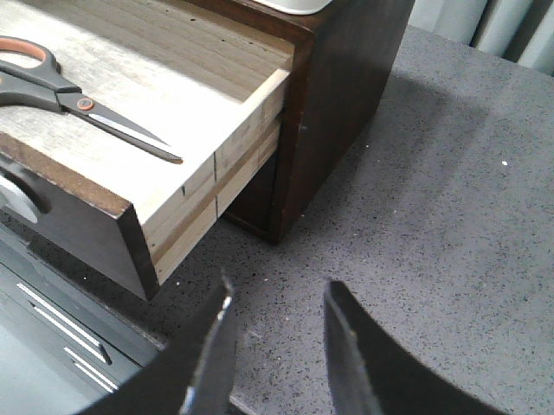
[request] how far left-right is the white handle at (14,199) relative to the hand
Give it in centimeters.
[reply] left by 11.9 cm
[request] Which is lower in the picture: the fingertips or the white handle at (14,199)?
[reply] the fingertips
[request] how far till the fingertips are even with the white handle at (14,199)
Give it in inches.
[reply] 3.3 in
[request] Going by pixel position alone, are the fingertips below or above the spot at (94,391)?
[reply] above
